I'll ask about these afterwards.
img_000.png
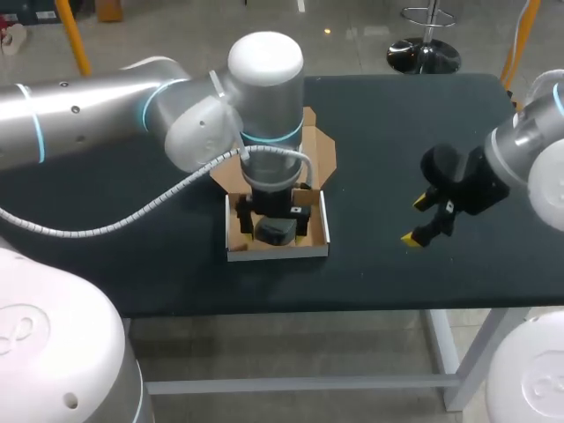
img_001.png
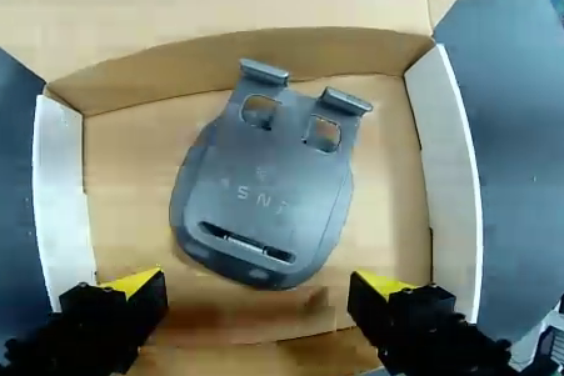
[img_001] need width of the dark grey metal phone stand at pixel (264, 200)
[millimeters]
76 millimeters
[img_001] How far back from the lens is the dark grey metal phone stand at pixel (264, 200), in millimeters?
102 millimeters
